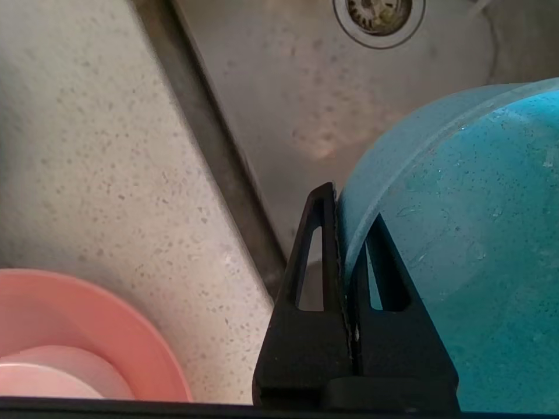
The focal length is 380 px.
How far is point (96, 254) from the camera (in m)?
0.24
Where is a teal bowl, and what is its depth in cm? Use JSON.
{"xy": [515, 179], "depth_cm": 16.2}
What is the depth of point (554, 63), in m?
0.52
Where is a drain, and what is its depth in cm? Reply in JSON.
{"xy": [381, 22], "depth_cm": 47.4}
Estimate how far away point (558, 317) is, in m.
0.17
